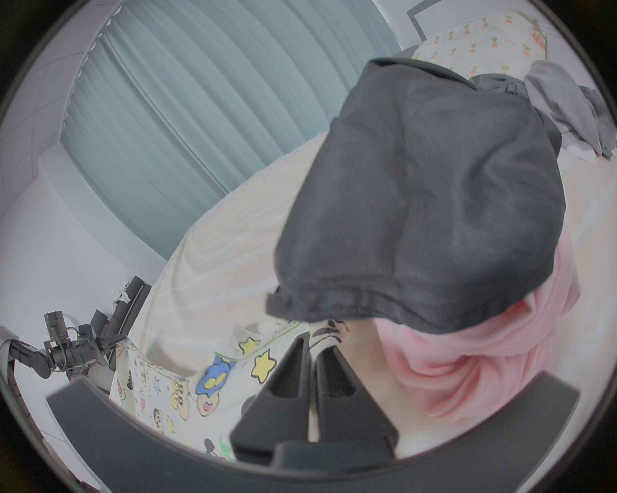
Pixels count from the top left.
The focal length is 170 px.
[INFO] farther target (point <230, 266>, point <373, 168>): point <230, 266>
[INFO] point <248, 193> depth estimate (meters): 0.659
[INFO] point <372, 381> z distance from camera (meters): 0.075
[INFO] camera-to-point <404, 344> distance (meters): 0.071
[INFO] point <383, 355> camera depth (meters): 0.083
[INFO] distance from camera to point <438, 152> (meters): 0.063
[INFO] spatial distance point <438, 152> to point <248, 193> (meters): 0.697
